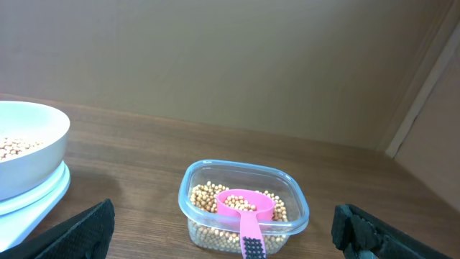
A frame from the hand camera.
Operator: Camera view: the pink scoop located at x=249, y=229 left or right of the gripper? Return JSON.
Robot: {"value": "right"}
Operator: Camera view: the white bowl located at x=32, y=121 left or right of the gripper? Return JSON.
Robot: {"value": "left"}
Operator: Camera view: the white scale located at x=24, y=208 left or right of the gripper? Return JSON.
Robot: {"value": "left"}
